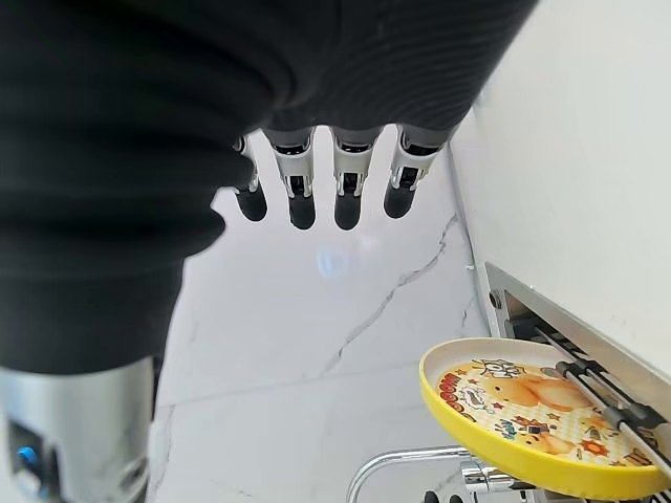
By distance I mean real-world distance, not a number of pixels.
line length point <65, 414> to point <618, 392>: 32.2 centimeters
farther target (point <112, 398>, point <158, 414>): Point <158, 414>
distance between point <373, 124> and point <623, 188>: 17.8 centimeters
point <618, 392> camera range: 23.6 centimeters
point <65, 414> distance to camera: 6.2 centimeters
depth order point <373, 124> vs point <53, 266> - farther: Point <373, 124>
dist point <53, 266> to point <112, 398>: 3.0 centimeters
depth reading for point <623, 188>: 17.8 centimeters
